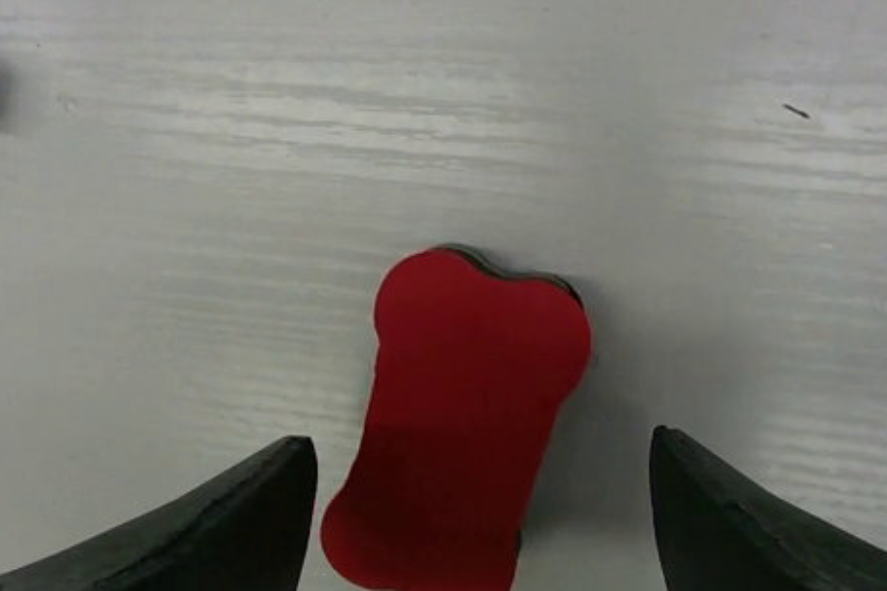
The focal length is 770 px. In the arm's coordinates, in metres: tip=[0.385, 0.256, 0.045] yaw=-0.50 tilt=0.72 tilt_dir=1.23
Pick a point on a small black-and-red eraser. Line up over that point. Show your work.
Small black-and-red eraser: at (486, 348)
Where the gripper would land: (482, 447)
Error right in the image ≈ 0.001 m
Error up in the image ≈ 0.020 m
Image right, in the arm's axes = (cos(yaw), sin(yaw)) = (cos(-0.50), sin(-0.50)) = (0.878, -0.479)
Image up, in the arm's axes = (-sin(yaw), cos(yaw)) = (0.479, 0.878)
Move = error right × image right + error up × image up = 0.001 × (0.878, -0.479) + 0.020 × (0.479, 0.878) = (0.010, 0.017) m
New position = tip + move = (0.385, 0.256) + (0.010, 0.017) = (0.395, 0.273) m
Length of the move = √(0.010² + 0.017²) = 0.01972 m
Lined up before the move (within 0.02 m)? 0.01972 < 0.02, so yes
